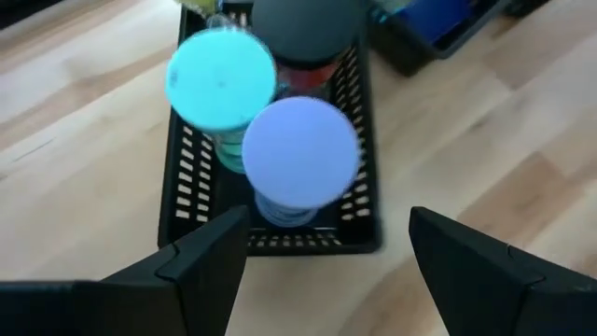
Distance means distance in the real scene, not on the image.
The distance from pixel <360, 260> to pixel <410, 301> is 4.2 cm.
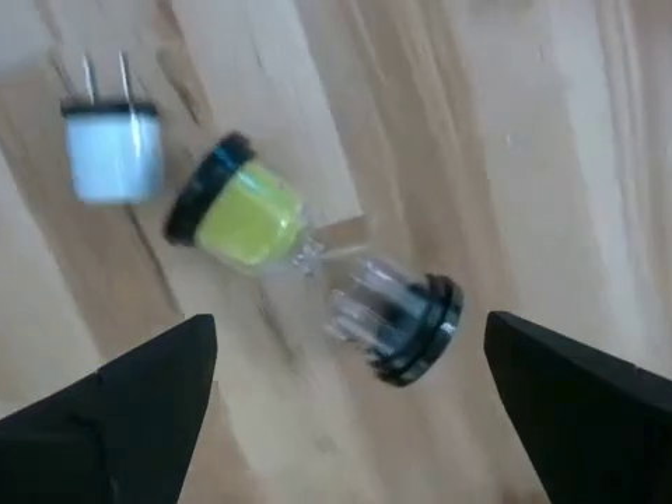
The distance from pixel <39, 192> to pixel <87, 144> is 5.1 cm.
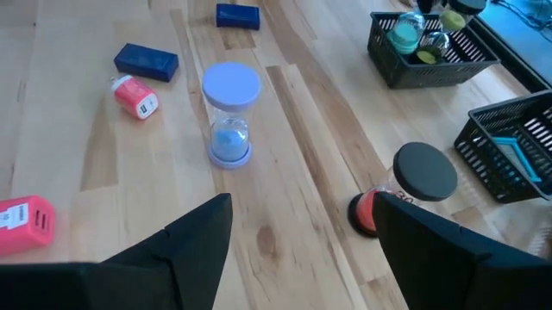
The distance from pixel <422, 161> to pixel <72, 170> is 30.2 cm.
